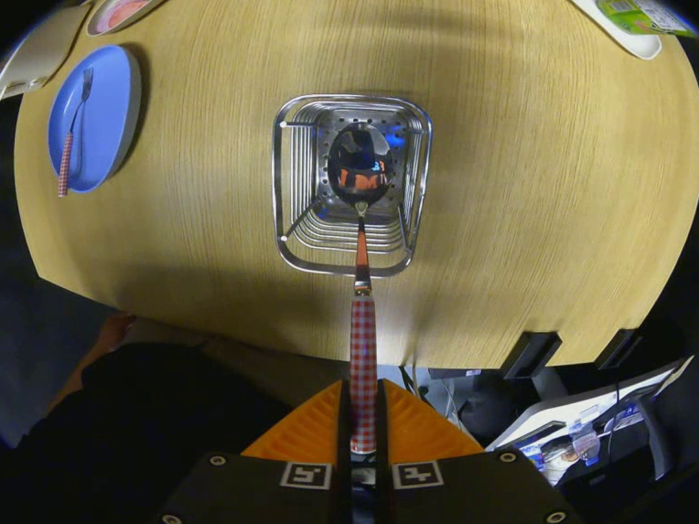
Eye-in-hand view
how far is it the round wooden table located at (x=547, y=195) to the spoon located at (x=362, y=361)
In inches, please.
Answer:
8.5
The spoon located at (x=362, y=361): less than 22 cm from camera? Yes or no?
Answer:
yes
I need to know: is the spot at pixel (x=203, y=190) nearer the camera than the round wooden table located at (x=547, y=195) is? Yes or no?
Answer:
no
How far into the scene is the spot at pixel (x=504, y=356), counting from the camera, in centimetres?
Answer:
30.3
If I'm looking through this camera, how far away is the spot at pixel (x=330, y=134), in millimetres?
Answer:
210
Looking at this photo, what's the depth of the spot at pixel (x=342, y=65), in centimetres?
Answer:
18.4
